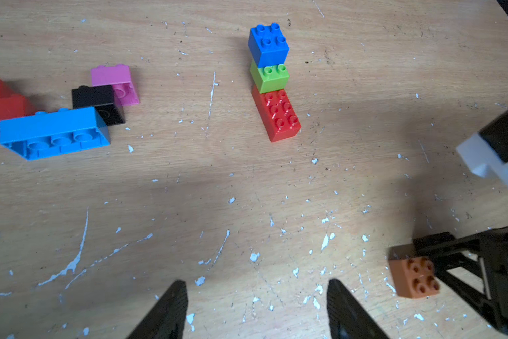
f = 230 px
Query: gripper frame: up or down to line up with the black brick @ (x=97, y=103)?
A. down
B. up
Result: B
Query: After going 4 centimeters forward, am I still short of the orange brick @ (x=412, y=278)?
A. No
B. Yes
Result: B
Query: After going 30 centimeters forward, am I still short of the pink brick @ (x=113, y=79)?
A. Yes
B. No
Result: B
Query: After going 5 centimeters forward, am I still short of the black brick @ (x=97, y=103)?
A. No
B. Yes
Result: B
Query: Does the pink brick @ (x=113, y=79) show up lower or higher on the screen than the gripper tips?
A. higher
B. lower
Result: A
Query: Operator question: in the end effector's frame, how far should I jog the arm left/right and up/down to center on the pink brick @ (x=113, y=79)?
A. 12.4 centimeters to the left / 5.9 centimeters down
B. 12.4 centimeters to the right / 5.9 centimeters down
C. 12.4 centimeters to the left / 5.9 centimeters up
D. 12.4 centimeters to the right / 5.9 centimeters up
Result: C
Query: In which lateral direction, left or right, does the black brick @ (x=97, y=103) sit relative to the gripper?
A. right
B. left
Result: B
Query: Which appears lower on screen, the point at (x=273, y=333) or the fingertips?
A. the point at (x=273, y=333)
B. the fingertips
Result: A
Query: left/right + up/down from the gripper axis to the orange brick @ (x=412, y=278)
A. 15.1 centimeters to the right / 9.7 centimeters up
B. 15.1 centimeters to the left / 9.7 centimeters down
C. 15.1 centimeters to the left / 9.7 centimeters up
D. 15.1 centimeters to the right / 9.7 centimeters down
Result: D
